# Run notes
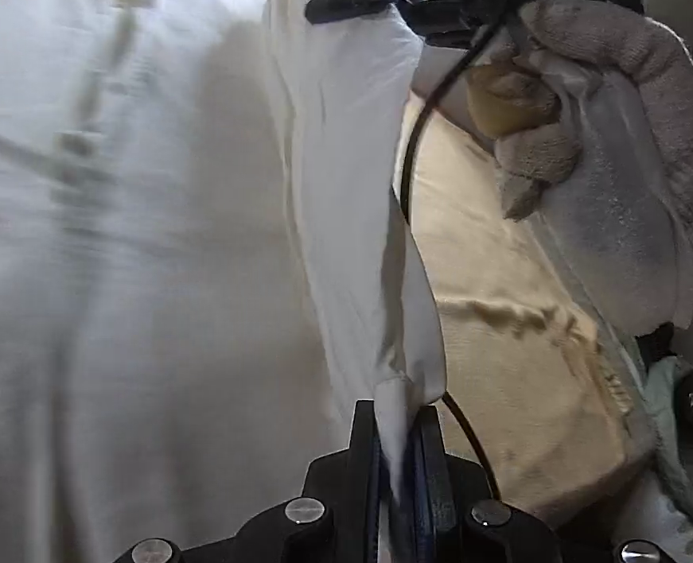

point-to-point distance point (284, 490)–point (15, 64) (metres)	0.202
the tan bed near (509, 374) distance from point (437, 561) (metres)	0.291
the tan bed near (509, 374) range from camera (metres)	0.336
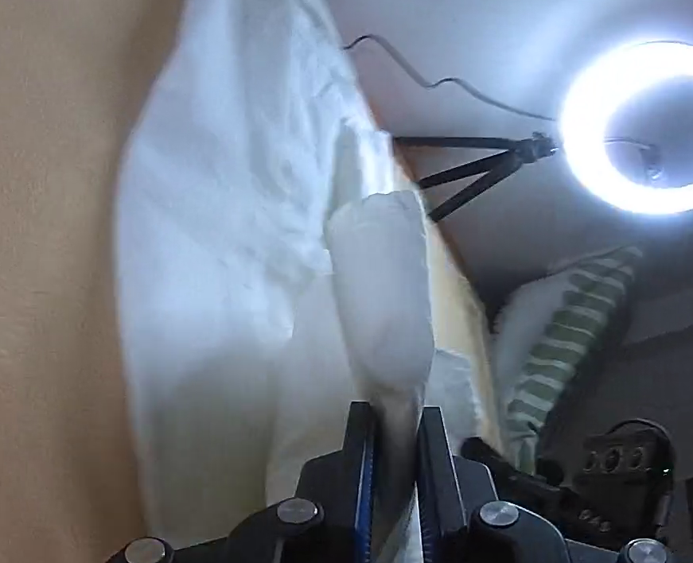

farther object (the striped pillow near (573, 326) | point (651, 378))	point (651, 378)
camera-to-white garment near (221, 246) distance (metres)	0.182
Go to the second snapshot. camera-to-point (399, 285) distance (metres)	0.109
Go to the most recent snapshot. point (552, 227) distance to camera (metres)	0.866
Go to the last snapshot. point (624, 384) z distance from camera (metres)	1.514
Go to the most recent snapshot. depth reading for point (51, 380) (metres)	0.111
